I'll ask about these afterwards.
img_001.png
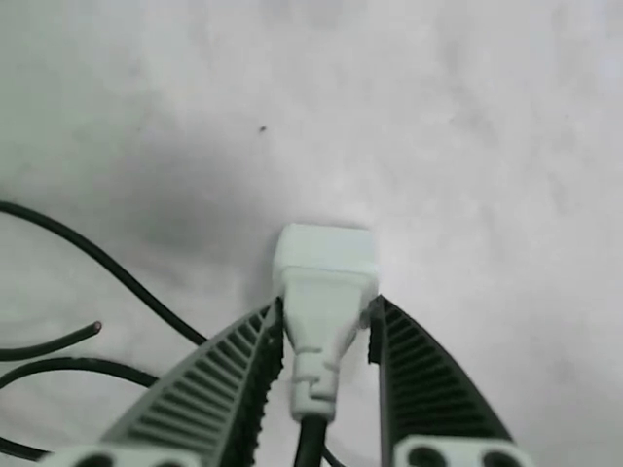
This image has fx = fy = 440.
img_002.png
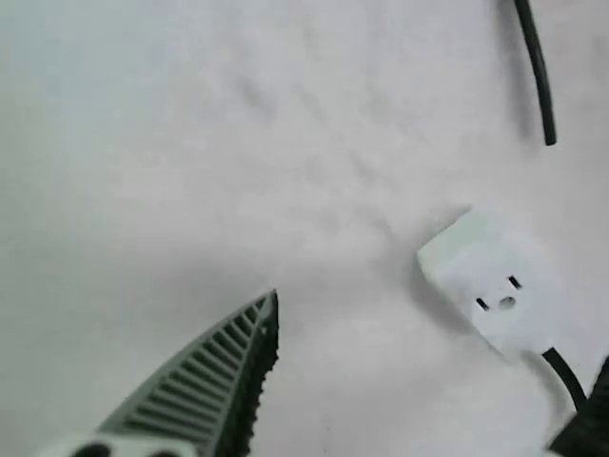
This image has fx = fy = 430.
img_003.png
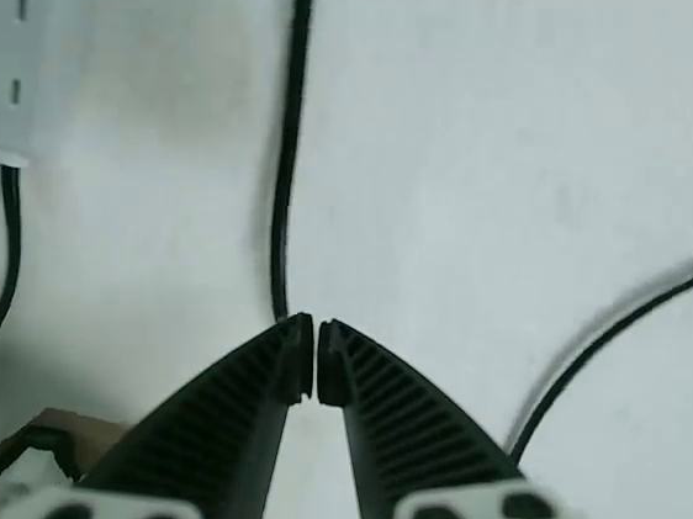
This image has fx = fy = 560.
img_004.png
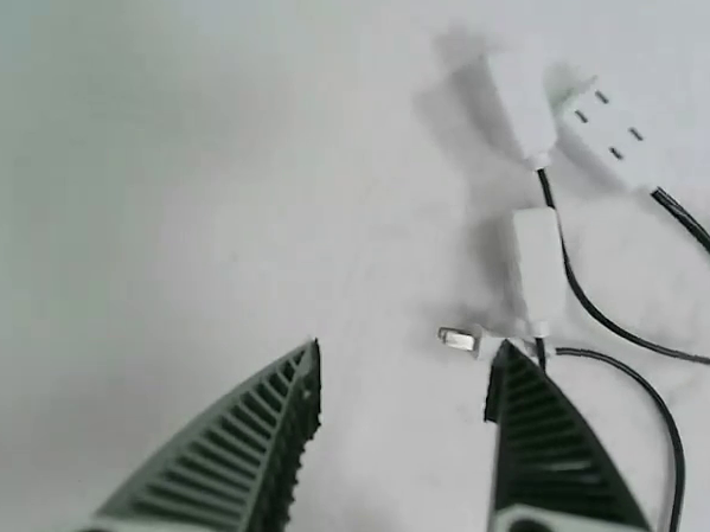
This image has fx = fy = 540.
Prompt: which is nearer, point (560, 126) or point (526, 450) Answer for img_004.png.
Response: Point (526, 450)

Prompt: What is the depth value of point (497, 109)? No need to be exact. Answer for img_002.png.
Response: ~131 millimeters

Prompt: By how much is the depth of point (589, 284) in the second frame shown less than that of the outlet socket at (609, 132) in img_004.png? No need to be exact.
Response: 72 millimeters

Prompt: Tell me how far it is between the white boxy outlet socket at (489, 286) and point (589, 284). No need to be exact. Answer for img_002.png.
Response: ~42 millimeters

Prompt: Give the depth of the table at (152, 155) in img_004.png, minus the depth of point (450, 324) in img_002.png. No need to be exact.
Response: 79 millimeters

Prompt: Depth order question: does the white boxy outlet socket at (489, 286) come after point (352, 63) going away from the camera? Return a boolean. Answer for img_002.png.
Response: True

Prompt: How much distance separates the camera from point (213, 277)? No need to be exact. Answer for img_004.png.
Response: ~255 millimeters

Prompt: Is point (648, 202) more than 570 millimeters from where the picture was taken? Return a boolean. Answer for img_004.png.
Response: False

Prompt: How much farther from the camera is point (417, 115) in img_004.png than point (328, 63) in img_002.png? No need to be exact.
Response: 122 millimeters

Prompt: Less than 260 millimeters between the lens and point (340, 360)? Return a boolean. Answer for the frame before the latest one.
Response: True

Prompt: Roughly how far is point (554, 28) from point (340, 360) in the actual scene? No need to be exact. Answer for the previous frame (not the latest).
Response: ~116 millimeters

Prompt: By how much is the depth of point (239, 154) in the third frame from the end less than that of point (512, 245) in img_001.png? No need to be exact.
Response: 27 millimeters

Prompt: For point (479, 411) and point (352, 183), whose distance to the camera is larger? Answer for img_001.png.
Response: Point (352, 183)

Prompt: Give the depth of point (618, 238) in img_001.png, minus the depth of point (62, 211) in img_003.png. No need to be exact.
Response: -30 millimeters

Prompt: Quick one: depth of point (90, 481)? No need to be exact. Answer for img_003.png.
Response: ~83 millimeters

